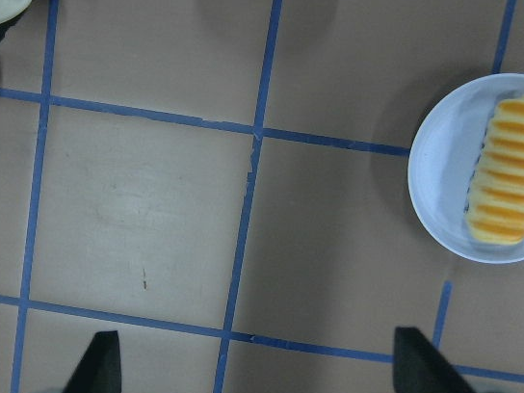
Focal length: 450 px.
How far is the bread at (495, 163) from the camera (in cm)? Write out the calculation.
True size ≈ 14.1 cm
Edges: (495, 111), (495, 244)
Size in pixels = 244 - 111 = 133 px
Depth = focal length · true size / size in pixels = 450 · 14.1 / 133 = 47.7 cm
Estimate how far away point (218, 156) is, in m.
0.499
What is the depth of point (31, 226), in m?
0.513
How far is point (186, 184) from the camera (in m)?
0.503
